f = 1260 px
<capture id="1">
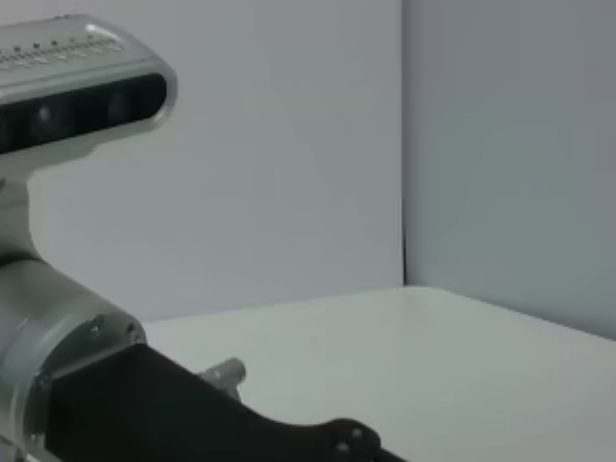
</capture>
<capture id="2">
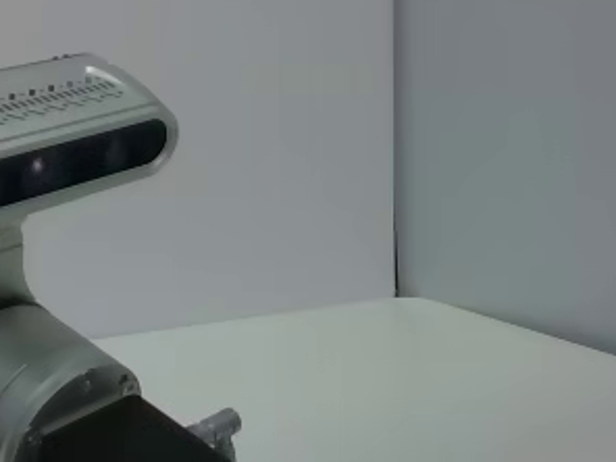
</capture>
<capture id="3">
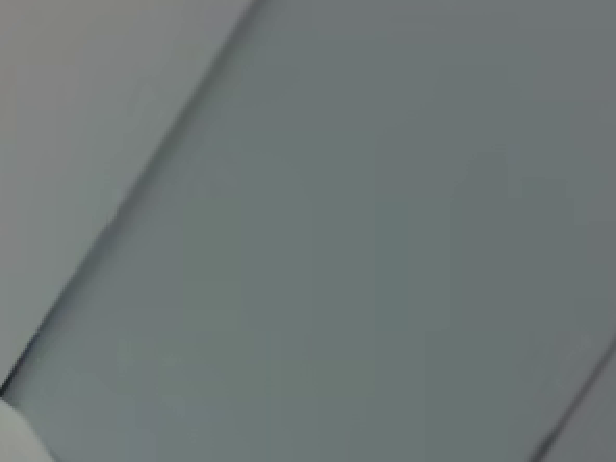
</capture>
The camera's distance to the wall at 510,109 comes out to 66.7 centimeters.
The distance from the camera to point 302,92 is 78.6 centimeters.
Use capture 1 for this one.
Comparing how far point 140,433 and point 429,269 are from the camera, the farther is point 429,269.
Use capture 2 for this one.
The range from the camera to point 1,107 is 36.7 centimeters.
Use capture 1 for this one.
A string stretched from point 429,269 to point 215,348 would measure 23.6 centimeters.
